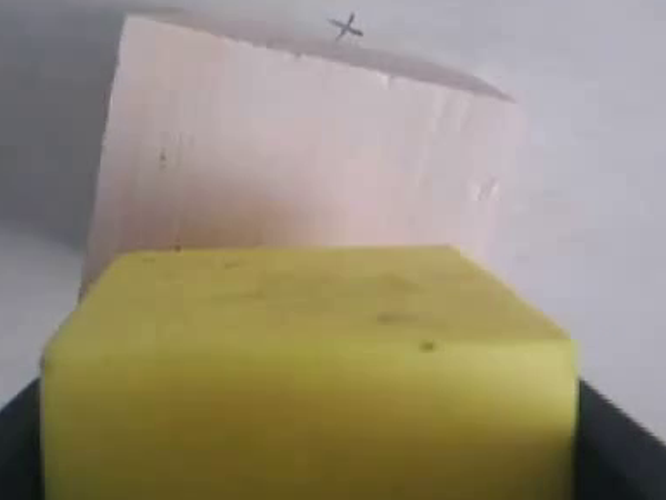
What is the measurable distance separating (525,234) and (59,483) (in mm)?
185

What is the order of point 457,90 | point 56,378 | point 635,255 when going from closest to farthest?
1. point 56,378
2. point 457,90
3. point 635,255

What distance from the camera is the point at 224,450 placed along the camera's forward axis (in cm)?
9.1

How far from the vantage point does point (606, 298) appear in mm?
256

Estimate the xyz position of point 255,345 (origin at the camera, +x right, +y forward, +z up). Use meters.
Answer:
(-0.008, 0.090, -0.010)

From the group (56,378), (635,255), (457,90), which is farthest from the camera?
(635,255)

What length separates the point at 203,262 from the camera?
136mm

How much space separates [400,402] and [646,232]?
0.591 ft

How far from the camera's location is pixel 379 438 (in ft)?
0.303

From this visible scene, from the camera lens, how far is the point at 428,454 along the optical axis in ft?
0.305

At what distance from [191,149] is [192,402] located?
87 millimetres

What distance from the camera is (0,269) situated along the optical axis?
26.0 cm

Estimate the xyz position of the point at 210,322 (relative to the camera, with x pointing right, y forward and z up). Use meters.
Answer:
(-0.014, 0.098, -0.008)

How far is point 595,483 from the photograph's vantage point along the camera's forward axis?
9.1 cm

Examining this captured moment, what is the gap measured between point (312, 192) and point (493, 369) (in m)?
0.084

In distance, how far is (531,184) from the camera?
248mm

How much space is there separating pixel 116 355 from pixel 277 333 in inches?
0.67

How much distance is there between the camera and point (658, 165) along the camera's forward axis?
24.5 cm

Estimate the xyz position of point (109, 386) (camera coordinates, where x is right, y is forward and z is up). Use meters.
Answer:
(-0.023, 0.088, -0.014)

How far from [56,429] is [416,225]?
9.7cm

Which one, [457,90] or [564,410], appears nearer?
[564,410]

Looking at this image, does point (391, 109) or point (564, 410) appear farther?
point (391, 109)

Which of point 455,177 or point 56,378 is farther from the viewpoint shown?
point 455,177
